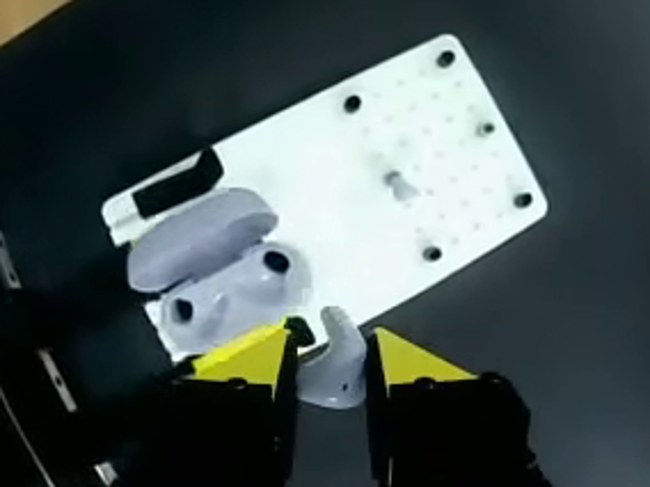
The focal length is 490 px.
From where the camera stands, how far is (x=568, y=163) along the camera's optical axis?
1.144ft

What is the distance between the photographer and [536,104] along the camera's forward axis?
1.138ft

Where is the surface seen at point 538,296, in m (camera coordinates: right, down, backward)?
(0.164, 0.045, -0.349)

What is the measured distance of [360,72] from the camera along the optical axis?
343 mm

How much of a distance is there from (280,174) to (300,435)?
193mm

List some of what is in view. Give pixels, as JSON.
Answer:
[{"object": "open case", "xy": [216, 270]}, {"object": "small pale earbud", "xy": [333, 366]}]

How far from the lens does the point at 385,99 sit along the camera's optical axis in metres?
0.337

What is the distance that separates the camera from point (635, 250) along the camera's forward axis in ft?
1.155

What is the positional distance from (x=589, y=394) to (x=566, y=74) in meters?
0.272

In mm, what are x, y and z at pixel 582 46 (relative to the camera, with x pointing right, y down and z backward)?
(222, -162, -348)

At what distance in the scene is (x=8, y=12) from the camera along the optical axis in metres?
1.041

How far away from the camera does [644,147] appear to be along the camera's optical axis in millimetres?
351

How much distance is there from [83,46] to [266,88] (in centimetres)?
16.1

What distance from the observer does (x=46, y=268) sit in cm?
33.6

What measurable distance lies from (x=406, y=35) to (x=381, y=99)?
0.060m
